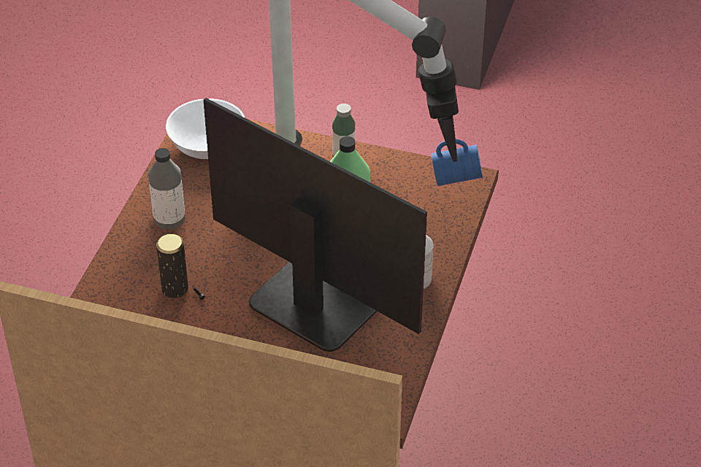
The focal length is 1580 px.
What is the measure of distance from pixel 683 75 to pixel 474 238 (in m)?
1.648

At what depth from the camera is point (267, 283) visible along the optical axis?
314.0 centimetres

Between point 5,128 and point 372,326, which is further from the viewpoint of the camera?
point 5,128

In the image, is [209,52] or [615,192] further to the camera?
[209,52]

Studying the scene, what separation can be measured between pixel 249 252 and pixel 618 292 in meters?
1.206

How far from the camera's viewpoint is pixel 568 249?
4.134m

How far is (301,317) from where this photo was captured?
10.092 ft

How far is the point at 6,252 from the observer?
412.2cm

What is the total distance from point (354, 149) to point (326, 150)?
446 mm

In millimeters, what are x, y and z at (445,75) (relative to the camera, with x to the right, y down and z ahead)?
(181, -303, 3023)

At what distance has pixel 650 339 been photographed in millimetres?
3910

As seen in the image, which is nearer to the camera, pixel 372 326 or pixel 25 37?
pixel 372 326

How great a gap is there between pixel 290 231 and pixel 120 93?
1721mm

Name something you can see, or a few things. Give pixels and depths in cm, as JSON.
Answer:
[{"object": "mug", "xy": [458, 168], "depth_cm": 316.7}, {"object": "can", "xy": [172, 265], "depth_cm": 305.5}]

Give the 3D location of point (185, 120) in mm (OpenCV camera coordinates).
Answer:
(-363, -249, 3460)

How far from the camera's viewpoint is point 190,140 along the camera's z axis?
3453 mm

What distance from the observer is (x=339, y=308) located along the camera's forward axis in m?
3.092

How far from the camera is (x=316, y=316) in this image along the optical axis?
10.096 feet
